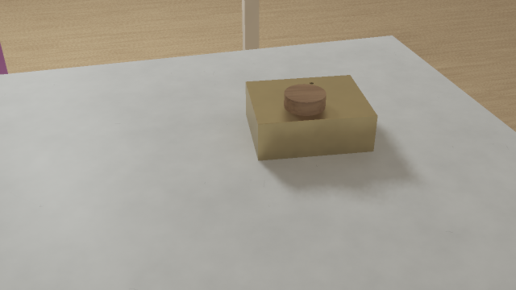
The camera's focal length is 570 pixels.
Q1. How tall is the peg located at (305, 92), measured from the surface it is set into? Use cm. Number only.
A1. 1.6

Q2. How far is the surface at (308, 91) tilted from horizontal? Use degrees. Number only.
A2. 0

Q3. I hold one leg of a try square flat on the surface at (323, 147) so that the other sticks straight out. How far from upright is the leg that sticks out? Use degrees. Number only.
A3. 90

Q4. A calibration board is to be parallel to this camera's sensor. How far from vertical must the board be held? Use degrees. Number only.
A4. 31

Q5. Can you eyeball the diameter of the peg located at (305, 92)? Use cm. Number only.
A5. 4.6

